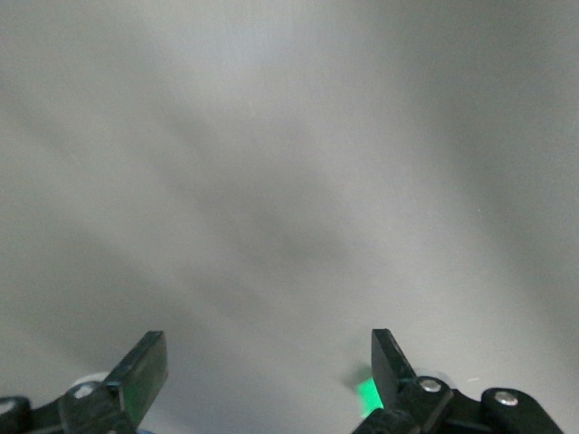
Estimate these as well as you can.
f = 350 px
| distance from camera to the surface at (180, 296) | 32 cm |
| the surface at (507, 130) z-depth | 28 cm |
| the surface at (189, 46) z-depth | 24 cm |
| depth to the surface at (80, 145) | 26 cm |
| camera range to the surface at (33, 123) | 25 cm |
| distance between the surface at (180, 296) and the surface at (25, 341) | 15 cm |
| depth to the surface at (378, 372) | 14 cm |
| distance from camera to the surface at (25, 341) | 32 cm |
